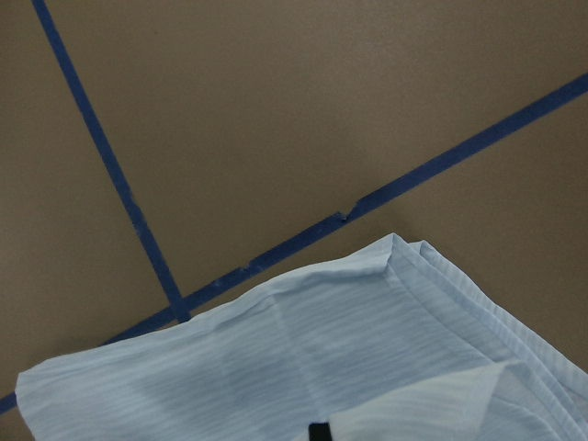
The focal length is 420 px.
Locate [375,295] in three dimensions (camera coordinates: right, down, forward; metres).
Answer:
(0.048, 0.046, 0.255)

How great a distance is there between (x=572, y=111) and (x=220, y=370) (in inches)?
10.32

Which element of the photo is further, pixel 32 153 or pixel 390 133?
pixel 32 153

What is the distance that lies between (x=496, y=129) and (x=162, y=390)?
0.869 ft

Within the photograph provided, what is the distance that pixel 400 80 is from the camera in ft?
0.878

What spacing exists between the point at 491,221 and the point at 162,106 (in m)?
0.230

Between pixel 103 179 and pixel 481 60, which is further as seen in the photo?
pixel 103 179

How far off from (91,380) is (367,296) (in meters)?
0.193

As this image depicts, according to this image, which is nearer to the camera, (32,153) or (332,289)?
(332,289)

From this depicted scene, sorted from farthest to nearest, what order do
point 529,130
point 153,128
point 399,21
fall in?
point 153,128 → point 399,21 → point 529,130

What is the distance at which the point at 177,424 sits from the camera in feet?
0.898

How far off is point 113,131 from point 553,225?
0.961ft

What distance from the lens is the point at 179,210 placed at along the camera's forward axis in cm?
28.8

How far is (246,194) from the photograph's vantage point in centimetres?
27.9

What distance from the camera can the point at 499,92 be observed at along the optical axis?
25.1cm

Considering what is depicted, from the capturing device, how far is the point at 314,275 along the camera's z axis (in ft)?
0.861

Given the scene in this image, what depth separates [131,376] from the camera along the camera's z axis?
0.281 metres

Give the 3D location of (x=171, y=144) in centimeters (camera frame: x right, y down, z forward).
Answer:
(-8.6, -5.2, 29.5)

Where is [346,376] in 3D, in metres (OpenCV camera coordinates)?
(0.031, 0.094, 0.255)

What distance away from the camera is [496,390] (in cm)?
23.9

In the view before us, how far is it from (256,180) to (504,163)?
0.496ft

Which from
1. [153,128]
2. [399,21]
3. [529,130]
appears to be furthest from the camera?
[153,128]

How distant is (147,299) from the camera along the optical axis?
0.285m
